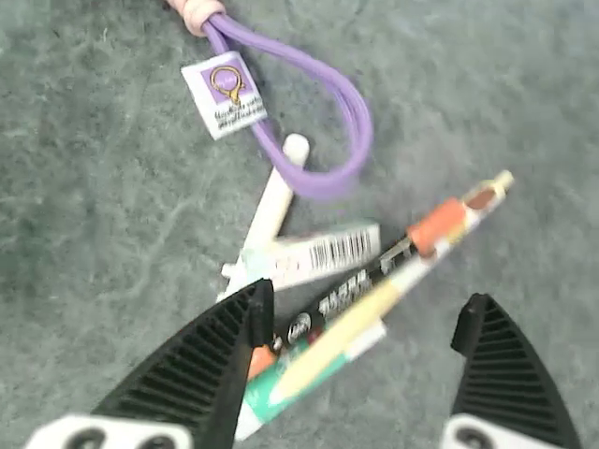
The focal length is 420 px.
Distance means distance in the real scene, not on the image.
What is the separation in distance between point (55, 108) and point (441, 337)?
0.204m

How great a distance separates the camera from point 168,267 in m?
0.191

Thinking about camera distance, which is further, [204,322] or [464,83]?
[464,83]

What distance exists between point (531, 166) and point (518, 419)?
0.156 meters

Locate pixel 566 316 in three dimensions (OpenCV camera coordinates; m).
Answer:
(0.130, 0.046, 0.213)

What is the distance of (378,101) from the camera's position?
193 millimetres

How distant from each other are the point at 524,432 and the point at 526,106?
168 millimetres

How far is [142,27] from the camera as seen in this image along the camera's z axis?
18.0 centimetres

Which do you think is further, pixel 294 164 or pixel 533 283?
pixel 533 283

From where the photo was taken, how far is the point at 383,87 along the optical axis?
7.60 inches

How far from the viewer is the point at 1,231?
0.183 meters

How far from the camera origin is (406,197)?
0.199 m

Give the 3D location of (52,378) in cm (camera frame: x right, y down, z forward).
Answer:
(-11.7, 7.0, 19.2)

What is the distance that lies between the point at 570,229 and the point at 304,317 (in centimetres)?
13.9

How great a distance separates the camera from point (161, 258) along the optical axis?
0.625ft

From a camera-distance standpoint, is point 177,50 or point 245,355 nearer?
point 245,355

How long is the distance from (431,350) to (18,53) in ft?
0.749

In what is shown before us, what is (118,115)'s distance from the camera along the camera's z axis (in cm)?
18.3

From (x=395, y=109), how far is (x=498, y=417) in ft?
0.478

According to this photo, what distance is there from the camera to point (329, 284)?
0.199 meters

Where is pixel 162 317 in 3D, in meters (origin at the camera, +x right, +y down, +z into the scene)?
(-0.067, 0.042, 0.194)

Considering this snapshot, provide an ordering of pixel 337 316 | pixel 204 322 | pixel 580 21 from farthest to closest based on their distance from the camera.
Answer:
1. pixel 580 21
2. pixel 337 316
3. pixel 204 322

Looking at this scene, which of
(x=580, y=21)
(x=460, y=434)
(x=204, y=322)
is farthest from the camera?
(x=580, y=21)
